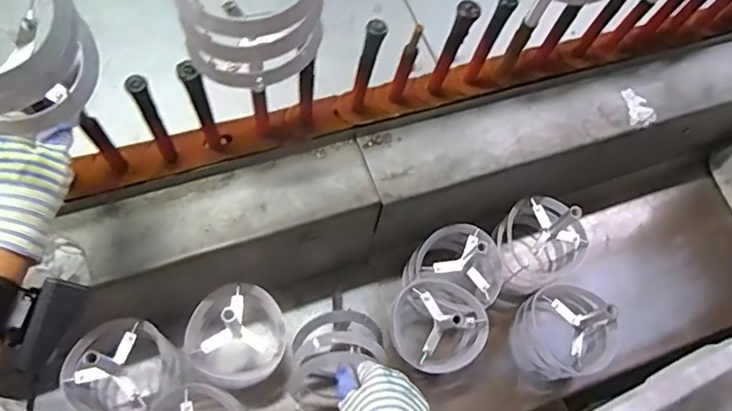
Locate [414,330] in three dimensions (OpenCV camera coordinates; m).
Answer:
(0.069, 0.177, 0.778)

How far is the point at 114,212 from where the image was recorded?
0.60m

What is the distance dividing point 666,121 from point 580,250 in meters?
0.21

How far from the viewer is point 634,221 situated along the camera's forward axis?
905 millimetres

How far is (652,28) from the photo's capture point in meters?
0.75

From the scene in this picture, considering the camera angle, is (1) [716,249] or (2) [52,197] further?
(1) [716,249]

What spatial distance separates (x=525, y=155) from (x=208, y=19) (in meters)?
0.43

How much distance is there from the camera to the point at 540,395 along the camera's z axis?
76.6 centimetres

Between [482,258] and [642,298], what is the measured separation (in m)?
0.29

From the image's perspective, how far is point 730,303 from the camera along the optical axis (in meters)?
0.87

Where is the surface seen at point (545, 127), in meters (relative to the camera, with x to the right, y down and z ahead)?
(0.231, -0.101, 0.711)

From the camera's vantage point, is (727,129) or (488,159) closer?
(488,159)

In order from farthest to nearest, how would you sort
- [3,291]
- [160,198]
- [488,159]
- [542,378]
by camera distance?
[542,378] → [488,159] → [160,198] → [3,291]

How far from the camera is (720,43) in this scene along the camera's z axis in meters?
0.81

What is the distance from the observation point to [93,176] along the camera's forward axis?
58.8 cm

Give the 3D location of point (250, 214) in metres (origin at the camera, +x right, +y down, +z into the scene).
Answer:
(-0.130, 0.010, 0.621)

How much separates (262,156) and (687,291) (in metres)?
0.69

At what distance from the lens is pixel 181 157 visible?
613 mm

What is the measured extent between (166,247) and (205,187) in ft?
0.27

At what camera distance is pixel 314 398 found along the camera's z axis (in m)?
0.75

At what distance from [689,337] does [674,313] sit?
4.0cm

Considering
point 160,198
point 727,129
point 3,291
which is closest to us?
point 3,291

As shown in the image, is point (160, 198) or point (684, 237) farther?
point (684, 237)
